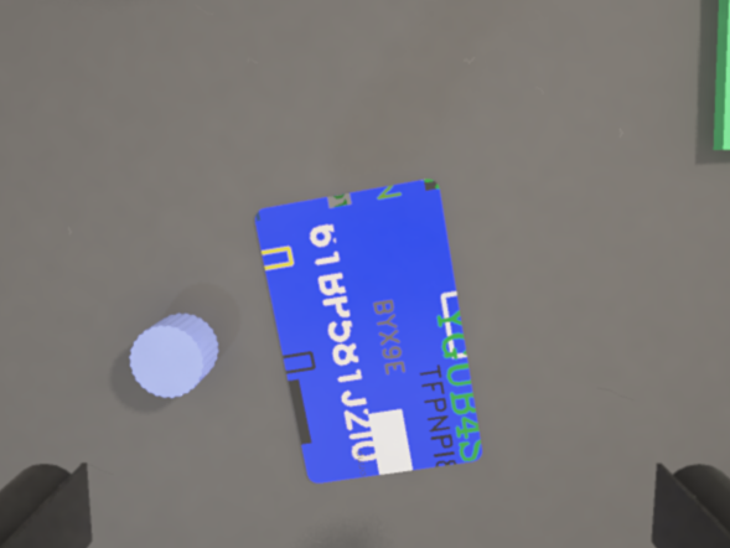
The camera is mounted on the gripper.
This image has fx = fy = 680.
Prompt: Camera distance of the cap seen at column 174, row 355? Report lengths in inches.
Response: 7.5 inches

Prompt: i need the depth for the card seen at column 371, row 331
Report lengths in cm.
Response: 20.1 centimeters

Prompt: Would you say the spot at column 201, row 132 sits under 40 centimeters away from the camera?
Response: yes

